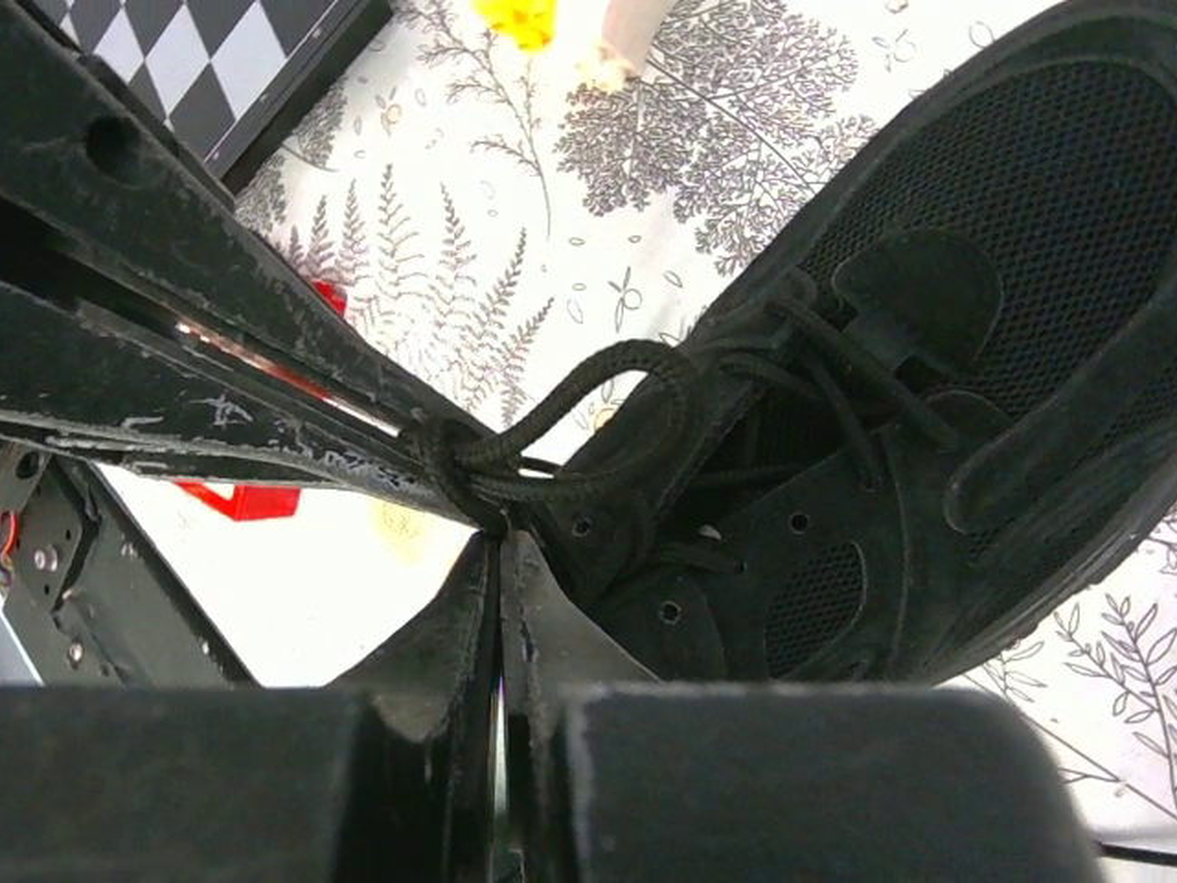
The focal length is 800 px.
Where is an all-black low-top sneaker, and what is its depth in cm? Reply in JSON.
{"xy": [971, 354], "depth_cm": 14.5}
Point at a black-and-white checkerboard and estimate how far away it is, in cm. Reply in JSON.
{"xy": [197, 54], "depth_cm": 35.0}
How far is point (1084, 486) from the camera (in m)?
0.154
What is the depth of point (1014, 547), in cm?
15.8
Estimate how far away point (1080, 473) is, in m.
0.152
